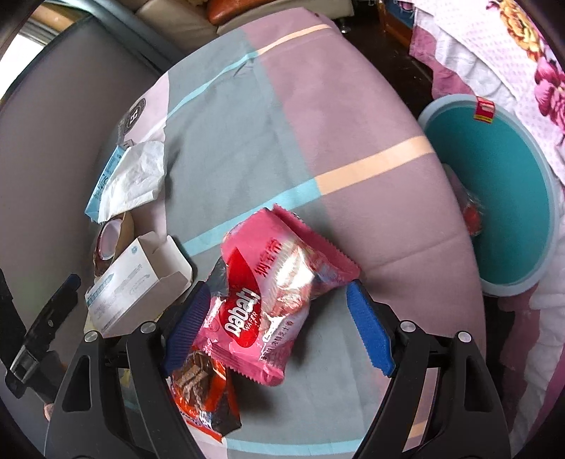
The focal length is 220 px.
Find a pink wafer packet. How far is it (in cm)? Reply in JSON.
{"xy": [279, 265], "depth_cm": 11.0}
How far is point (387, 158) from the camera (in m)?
0.133
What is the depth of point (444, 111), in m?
0.172
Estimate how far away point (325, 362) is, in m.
0.125
